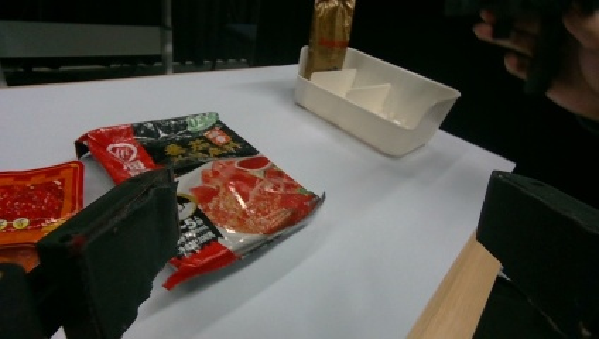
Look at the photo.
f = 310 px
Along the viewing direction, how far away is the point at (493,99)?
~64.0 centimeters.

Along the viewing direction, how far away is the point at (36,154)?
~28.8 centimeters.

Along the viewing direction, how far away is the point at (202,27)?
~237.6 centimeters.

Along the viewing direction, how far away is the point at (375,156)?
~43.4 centimeters.

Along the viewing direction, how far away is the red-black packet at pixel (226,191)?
~24.6 centimeters.

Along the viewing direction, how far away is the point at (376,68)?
~54.0 centimeters.

